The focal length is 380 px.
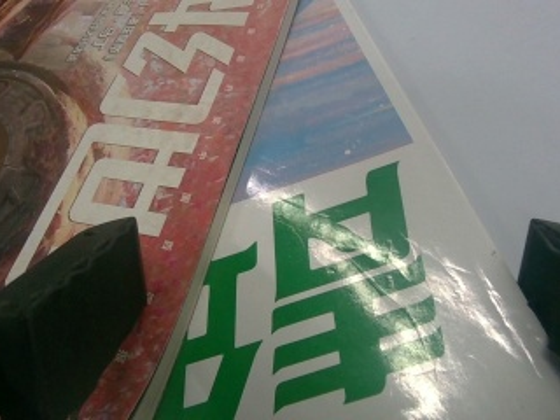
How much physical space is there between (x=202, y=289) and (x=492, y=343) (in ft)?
0.221

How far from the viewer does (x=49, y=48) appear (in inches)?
7.05

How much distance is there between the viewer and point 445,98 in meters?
0.134

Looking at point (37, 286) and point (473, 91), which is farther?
point (473, 91)

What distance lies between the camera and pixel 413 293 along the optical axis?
0.085 meters

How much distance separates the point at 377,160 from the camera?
105mm

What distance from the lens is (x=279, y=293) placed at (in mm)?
92

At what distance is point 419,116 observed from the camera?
0.133 m

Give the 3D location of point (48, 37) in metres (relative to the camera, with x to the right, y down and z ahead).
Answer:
(-0.110, -0.082, 0.183)

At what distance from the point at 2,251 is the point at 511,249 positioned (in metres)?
0.150

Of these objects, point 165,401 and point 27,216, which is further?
point 27,216

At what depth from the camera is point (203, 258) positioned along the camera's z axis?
0.099 metres

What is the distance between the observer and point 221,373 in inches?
3.40

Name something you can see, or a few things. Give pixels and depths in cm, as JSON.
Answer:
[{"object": "green-lettered magazine", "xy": [336, 289], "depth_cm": 8.9}]

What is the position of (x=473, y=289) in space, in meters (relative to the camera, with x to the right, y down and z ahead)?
(0.043, 0.018, 0.083)

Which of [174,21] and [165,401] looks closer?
[165,401]

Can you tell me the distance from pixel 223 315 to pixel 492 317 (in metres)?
0.061
